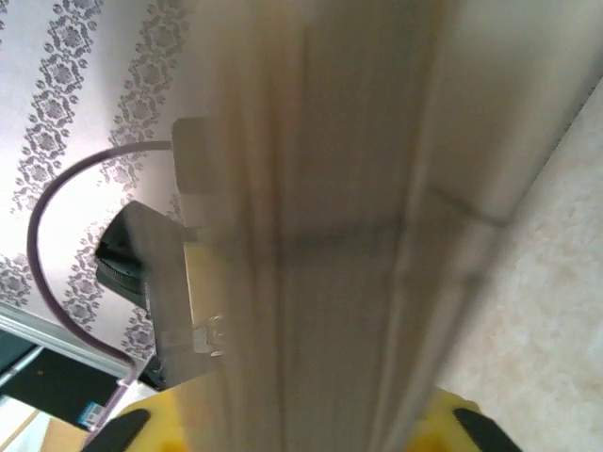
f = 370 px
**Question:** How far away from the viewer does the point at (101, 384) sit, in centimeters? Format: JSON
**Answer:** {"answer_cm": 80.1}

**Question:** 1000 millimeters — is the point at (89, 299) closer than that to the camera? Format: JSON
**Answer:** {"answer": true}

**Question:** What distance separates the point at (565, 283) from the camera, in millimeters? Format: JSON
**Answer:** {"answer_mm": 413}

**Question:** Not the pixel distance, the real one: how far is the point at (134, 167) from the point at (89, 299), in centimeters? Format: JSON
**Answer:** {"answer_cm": 28.8}

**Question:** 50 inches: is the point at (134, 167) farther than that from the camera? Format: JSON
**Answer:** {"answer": false}

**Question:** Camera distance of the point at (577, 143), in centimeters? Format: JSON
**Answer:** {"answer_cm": 49.4}

